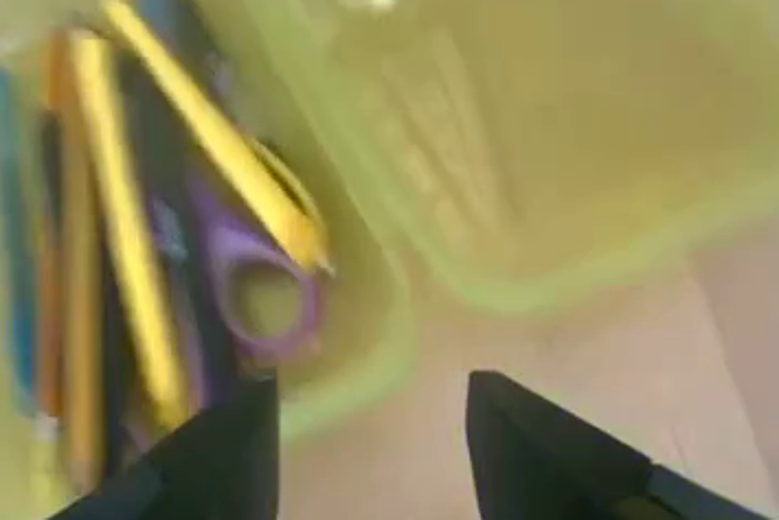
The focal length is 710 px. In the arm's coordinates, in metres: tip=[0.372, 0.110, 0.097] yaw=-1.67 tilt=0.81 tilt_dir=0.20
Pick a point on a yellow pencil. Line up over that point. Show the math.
Yellow pencil: pixel (119, 187)
Spot straight below the gripper: (453, 495)
Error right in the image ≈ -0.098 m
Error up in the image ≈ 0.098 m
Image right, in the arm's axes = (cos(yaw), sin(yaw)) = (cos(-1.67), sin(-1.67)) = (-0.099, -0.995)
Image up, in the arm's axes = (-sin(yaw), cos(yaw)) = (0.995, -0.099)
Move = error right · image right + error up · image up = -0.098 · (-0.099, -0.995) + 0.098 · (0.995, -0.099) = (0.107, 0.088) m
Goal = tip + move = (0.372, 0.110) + (0.107, 0.088) = (0.479, 0.198) m
Distance to move = √(0.107² + 0.088²) = 0.139 m
Lined up to begin with (within 0.02 m)? 0.139 ≥ 0.02, so no
